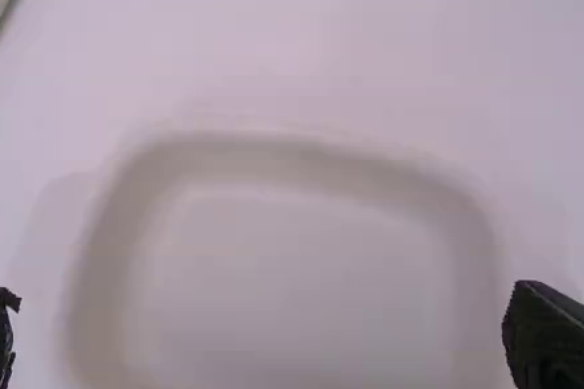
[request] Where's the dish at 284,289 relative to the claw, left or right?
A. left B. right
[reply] B
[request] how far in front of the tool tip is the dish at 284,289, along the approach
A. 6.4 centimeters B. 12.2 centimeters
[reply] B
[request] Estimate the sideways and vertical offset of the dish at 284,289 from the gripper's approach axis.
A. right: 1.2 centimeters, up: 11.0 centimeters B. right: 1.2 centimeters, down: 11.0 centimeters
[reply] B
